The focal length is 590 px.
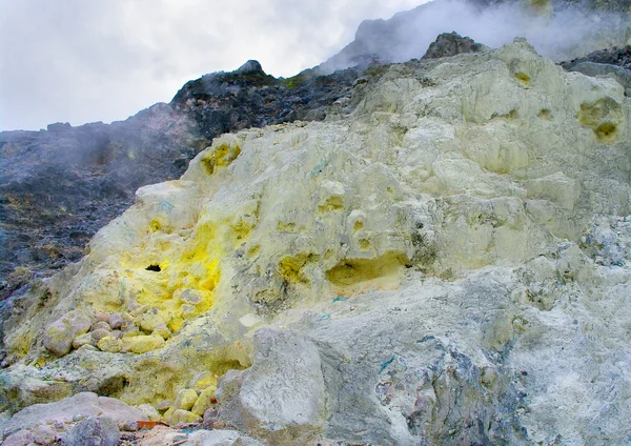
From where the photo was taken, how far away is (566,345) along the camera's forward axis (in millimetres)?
5598

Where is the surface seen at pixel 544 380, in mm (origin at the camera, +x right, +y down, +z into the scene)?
(2102, 1445, 5430)

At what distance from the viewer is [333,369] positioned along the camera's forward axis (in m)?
5.49

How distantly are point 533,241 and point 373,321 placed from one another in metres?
2.25

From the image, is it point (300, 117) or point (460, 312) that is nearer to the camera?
point (460, 312)

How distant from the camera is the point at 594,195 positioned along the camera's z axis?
7.61 m

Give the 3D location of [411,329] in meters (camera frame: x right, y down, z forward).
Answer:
(0.93, 1.03, 5.70)

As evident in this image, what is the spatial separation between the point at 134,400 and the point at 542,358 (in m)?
4.55

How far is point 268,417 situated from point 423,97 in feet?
19.9

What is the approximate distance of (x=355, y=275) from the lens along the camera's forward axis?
736 cm

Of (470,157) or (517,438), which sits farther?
(470,157)

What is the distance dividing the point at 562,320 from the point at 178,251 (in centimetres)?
575

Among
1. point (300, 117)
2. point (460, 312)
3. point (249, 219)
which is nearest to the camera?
point (460, 312)

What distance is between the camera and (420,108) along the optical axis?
922 centimetres

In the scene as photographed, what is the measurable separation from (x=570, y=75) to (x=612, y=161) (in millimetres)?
1849

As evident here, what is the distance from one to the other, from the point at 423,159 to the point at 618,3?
44.2 feet

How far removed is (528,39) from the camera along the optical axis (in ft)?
66.5

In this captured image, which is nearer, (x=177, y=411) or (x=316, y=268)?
(x=177, y=411)

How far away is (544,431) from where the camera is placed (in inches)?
201

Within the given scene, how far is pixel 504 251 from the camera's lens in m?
6.74

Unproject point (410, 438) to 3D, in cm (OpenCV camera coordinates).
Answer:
(79, 178, 488)

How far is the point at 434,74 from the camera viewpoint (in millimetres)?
10047

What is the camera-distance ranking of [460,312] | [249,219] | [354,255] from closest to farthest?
[460,312] < [354,255] < [249,219]
